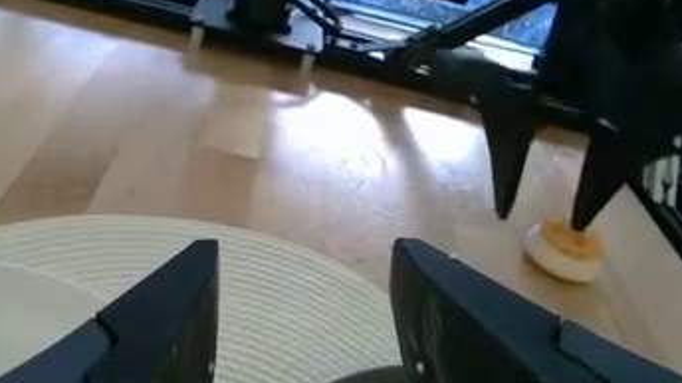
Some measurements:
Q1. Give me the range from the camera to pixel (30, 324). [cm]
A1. 26.2 cm

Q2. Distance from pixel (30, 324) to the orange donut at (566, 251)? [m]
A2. 0.322 m

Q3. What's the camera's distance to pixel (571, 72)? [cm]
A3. 38.8 cm

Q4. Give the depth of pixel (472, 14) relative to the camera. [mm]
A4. 593 mm

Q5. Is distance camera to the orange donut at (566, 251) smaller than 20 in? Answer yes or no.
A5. yes

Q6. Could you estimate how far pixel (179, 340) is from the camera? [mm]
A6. 71 mm

